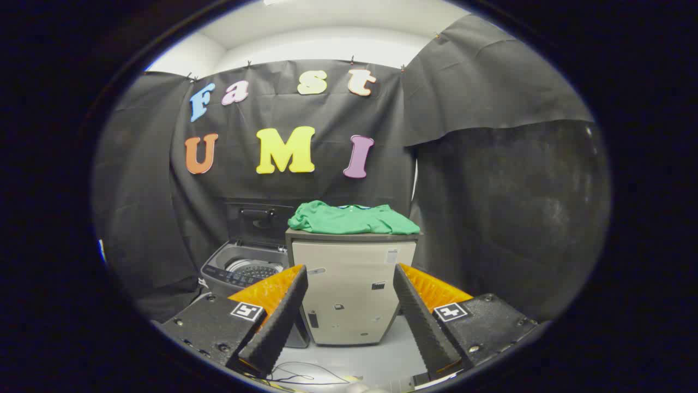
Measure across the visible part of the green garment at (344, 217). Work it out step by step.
True size ~ 36.8 cm
Edges: (294, 215), (413, 222)
Size in pixels = sqrt((413 - 294)**2 + (222 - 215)**2) = 119 px
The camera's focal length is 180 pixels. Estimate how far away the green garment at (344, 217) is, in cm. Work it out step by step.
Depth = focal length * true size / size in pixels = 180 * 36.8 / 119 = 55.7 cm
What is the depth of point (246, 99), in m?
0.83
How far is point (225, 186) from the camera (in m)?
0.92
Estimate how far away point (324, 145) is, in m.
0.98
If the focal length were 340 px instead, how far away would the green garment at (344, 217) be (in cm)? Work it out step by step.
Depth = focal length * true size / size in pixels = 340 * 36.8 / 119 = 105.1 cm
